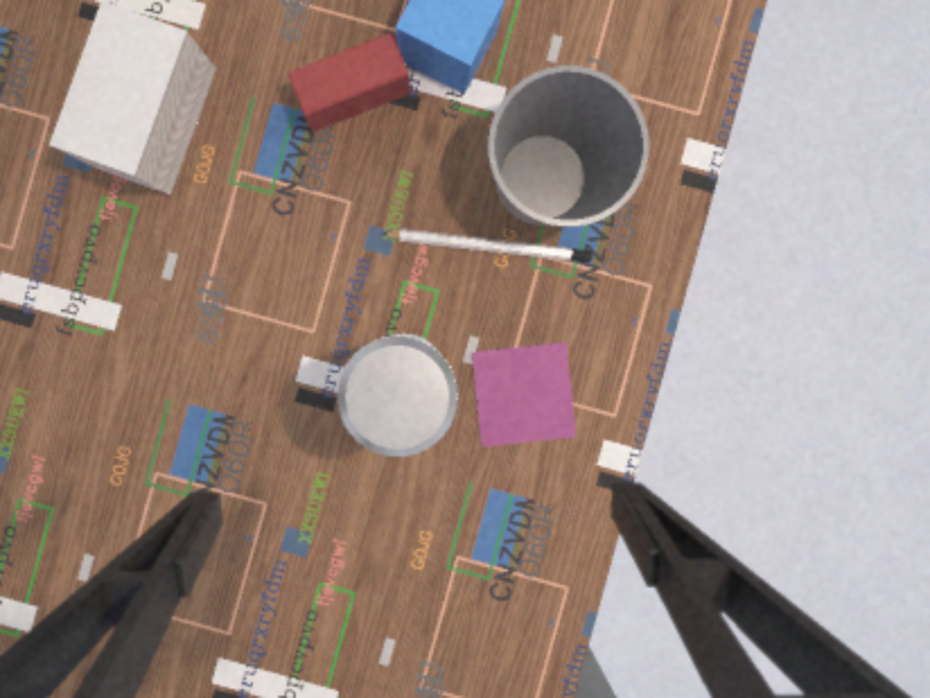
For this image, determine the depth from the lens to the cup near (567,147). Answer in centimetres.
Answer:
The camera is 45.2 cm from the cup near (567,147).
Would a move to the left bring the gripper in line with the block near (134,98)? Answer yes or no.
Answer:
yes
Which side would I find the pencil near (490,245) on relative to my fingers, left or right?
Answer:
My answer: right.
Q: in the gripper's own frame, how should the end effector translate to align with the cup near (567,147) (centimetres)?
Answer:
Needs 9.6 cm right and 4.9 cm up to point at the cup near (567,147).
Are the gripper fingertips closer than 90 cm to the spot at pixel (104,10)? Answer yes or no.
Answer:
yes
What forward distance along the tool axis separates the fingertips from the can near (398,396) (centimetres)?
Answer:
The can near (398,396): 18.9 cm.
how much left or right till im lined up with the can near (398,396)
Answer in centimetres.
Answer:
Maybe 0.6 cm left.
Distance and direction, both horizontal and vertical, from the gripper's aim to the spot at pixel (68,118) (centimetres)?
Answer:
It needs 18.4 cm left and 6.6 cm up.
